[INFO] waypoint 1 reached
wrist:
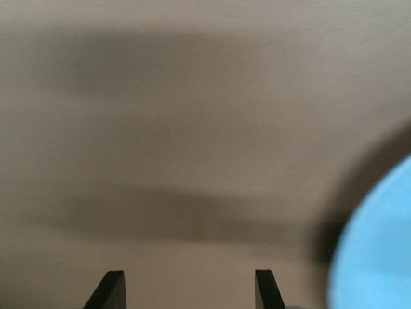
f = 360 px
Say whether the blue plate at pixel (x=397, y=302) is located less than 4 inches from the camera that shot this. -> No
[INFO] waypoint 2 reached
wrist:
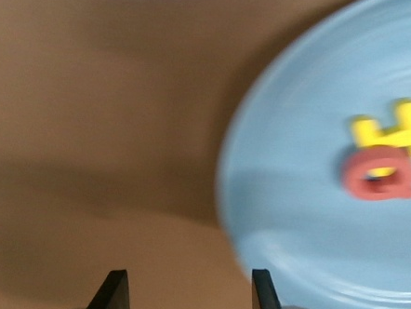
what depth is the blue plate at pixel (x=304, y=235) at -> It's 8.0 inches away.
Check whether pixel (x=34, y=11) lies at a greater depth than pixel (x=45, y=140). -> No
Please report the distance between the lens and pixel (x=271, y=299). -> Roughly 5.0 inches.
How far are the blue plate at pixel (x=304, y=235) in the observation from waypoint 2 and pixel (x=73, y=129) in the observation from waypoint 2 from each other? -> It's about 5.7 inches.
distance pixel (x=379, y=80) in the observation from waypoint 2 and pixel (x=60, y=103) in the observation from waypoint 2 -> Around 6.5 inches, point to point.
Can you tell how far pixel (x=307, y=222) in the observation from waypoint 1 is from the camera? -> 8.2 inches.
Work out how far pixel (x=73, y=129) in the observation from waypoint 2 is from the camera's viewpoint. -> Looks like 8.1 inches.
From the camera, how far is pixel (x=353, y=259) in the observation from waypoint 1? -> Depth: 7.8 inches.
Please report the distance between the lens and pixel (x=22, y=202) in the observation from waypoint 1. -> Pixel (x=22, y=202) in the observation from waypoint 1 sits about 8.9 inches away.
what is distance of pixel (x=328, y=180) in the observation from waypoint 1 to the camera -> The camera is 7.8 inches from pixel (x=328, y=180) in the observation from waypoint 1.
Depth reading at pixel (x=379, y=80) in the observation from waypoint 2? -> Roughly 6.4 inches.
